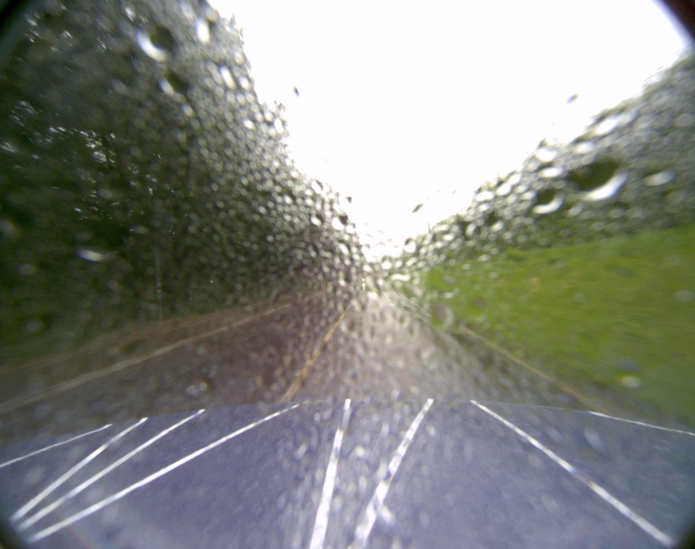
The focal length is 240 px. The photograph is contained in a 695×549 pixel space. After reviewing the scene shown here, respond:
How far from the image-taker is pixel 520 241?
1060cm

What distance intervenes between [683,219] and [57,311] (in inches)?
572

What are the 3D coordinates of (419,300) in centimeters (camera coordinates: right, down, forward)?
(375, 124, 1302)

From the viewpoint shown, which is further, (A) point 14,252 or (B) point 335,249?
(B) point 335,249

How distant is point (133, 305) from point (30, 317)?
3166 mm

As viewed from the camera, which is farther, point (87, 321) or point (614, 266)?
point (87, 321)

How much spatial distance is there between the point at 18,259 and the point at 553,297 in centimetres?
1063

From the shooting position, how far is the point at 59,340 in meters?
5.88

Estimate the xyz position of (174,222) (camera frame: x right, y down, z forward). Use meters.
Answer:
(-6.73, -2.12, 9.41)

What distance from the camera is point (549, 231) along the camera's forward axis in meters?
8.95

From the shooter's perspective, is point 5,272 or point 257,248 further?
point 257,248

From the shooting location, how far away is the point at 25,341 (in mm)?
5223

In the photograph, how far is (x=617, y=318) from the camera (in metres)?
3.73

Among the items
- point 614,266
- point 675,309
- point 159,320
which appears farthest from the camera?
point 159,320

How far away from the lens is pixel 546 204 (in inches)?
355

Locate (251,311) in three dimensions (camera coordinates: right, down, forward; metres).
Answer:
(-4.84, 1.71, 12.09)

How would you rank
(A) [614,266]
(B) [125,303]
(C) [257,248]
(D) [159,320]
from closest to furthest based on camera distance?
(A) [614,266] → (B) [125,303] → (D) [159,320] → (C) [257,248]

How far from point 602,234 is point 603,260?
10.2ft

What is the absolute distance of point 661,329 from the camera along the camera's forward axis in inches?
123

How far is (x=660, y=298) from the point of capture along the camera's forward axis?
136 inches

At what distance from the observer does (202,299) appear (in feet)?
38.3

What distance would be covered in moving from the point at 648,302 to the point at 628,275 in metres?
0.87

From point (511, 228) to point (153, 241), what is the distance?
48.1 feet
